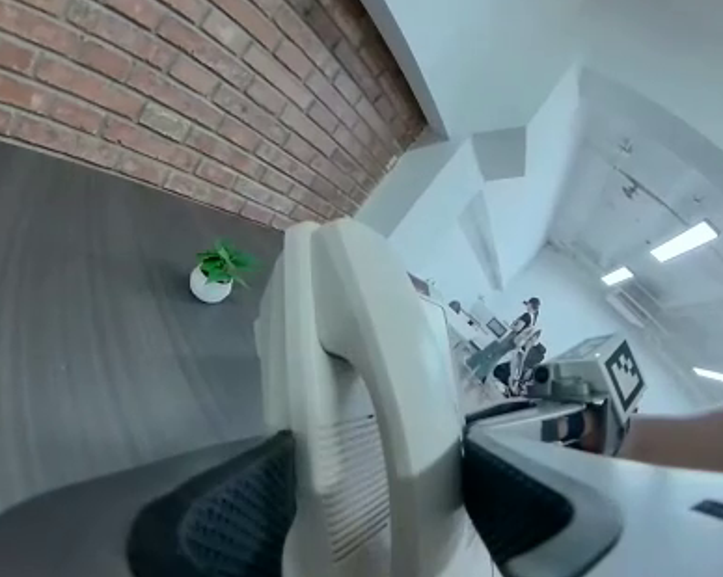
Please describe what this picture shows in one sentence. A gripper with dark finger pads holds a white object with a curved handle above a dark grey surface, with a small potted plant, a brick wall and a bright room in the background.
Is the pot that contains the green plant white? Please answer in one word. Yes
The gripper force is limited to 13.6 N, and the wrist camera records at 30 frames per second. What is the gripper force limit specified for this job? The gripper force limit is 13.6 N.
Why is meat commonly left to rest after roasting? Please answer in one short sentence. Resting helps the meat retain its juices when it is sliced.
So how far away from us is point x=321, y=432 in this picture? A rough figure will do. approx. 10 cm
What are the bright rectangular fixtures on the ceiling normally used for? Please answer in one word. Lighting
